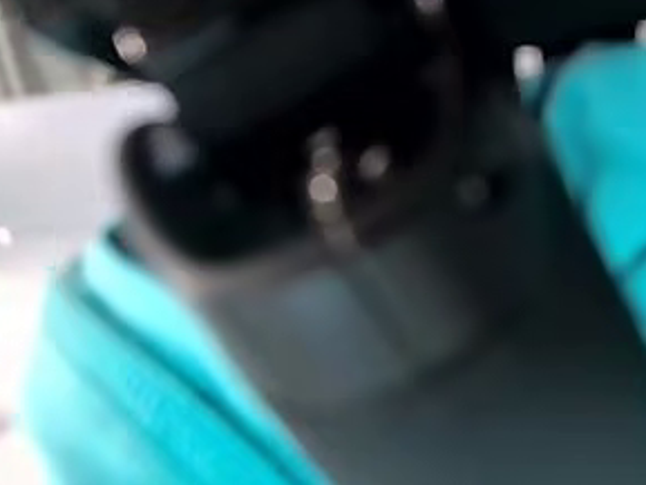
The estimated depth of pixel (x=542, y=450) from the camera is 0.068 m.
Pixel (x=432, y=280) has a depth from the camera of 0.061 m.
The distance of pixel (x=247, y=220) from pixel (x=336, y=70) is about 0.017 m.
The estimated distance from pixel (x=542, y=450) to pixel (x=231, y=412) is 0.050 m.
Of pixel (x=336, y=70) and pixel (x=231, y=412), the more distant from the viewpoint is pixel (x=231, y=412).
